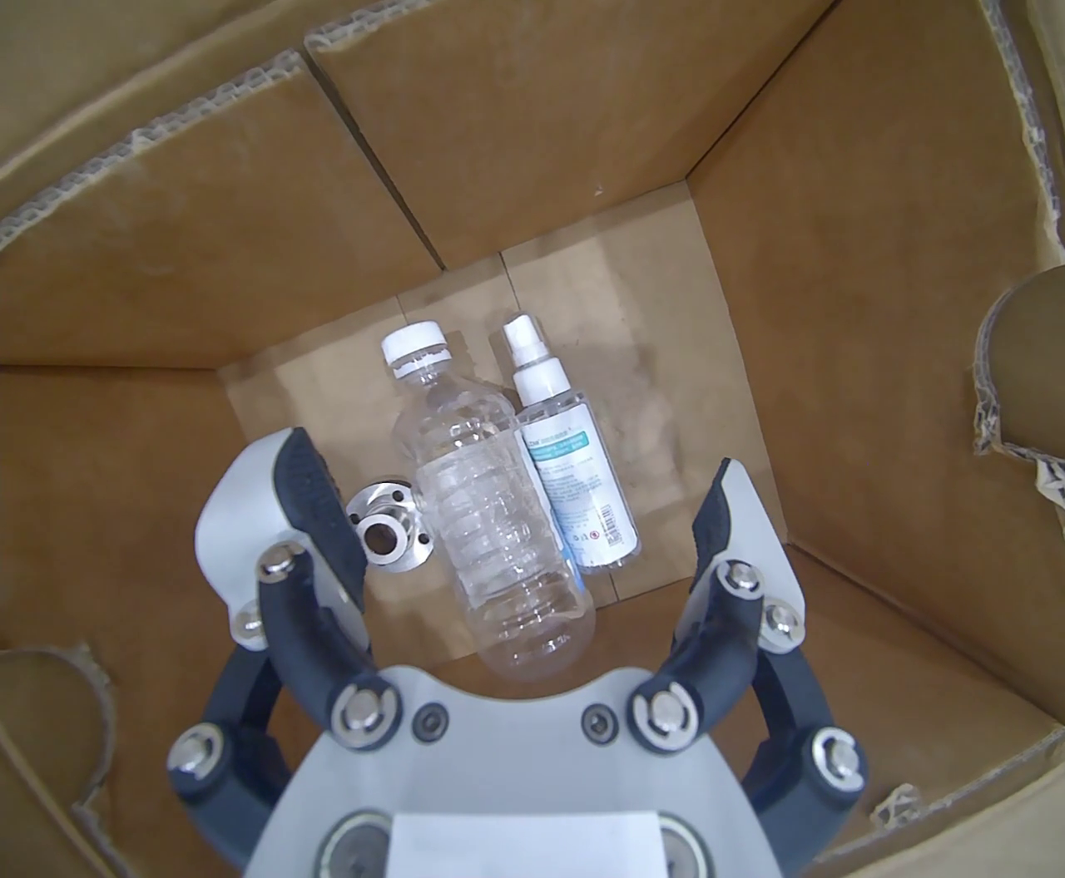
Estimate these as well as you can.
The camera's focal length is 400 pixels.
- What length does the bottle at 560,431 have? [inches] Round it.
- Tip to tip, the bottle at 560,431 measures about 5 inches.
